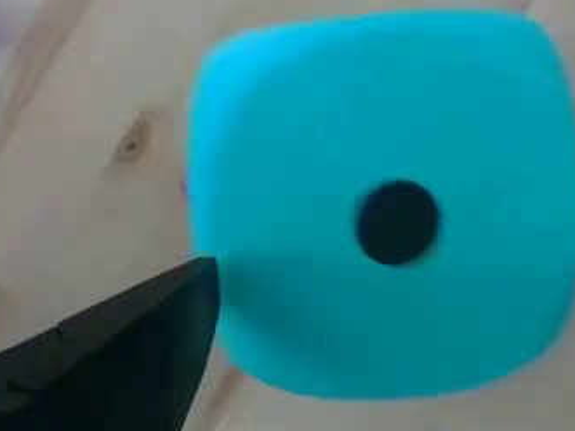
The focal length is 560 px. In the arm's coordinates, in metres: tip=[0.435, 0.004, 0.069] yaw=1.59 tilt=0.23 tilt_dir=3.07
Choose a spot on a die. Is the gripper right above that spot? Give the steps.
Die: at (416, 278)
Spot straight below the gripper: (423, 273)
Error right in the picture ≈ -0.002 m
Error up in the picture ≈ -0.001 m
Picture right, in the arm's axes = (cos(yaw), sin(yaw)) = (cos(1.59), sin(1.59)) = (-0.019, 1.000)
Picture up, in the arm's axes = (-sin(yaw), cos(yaw)) = (-1.000, -0.019)
Move = error right × picture right + error up × picture up = -0.002 × (-0.019, 1.000) + (-0.001) × (-1.000, -0.019) = (0.001, -0.002) m
New position = tip + move = (0.435, 0.004) + (0.001, -0.002) = (0.436, 0.002) m
Distance to move = √(0.001² + (-0.002)²) = 0.002 m
Lined up (within 0.02 m)? 0.002 < 0.02, so yes
